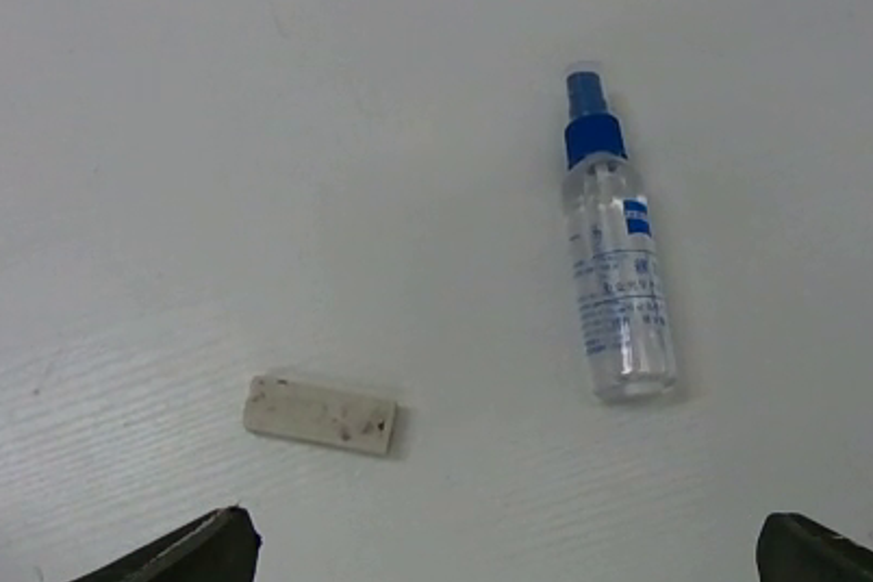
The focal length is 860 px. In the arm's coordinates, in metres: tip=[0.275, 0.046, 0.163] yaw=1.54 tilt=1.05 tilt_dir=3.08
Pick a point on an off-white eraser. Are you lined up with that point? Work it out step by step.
Off-white eraser: at (322, 413)
Going straight down, the gripper lands at: (483, 558)
Offset right in the image ≈ -0.058 m
Offset up in the image ≈ 0.051 m
Image right, in the arm's axes = (cos(yaw), sin(yaw)) = (cos(1.54), sin(1.54)) = (0.031, 1.000)
Image up, in the arm's axes = (-sin(yaw), cos(yaw)) = (-1.000, 0.031)
Move = offset right · image right + offset up · image up = -0.058 · (0.031, 1.000) + 0.051 · (-1.000, 0.031) = (-0.053, -0.056) m
Goal = tip + move = (0.275, 0.046) + (-0.053, -0.056) = (0.222, -0.010) m
Distance to move = √((-0.053)² + (-0.056)²) = 0.077 m
Lined up (within 0.02 m)? 0.077 ≥ 0.02, so no
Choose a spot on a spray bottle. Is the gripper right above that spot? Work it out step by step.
Spray bottle: at (620, 252)
Going straight down, the gripper lands at: (483, 558)
Offset right in the image ≈ 0.049 m
Offset up in the image ≈ 0.108 m
Image right, in the arm's axes = (cos(yaw), sin(yaw)) = (cos(1.54), sin(1.54)) = (0.031, 1.000)
Image up, in the arm's axes = (-sin(yaw), cos(yaw)) = (-1.000, 0.031)
Move = offset right · image right + offset up · image up = 0.049 · (0.031, 1.000) + 0.108 · (-1.000, 0.031) = (-0.106, 0.052) m
Goal = tip + move = (0.275, 0.046) + (-0.106, 0.052) = (0.169, 0.098) m
Distance to move = √((-0.106)² + 0.052²) = 0.118 m
Lined up (within 0.02 m)? 0.118 ≥ 0.02, so no
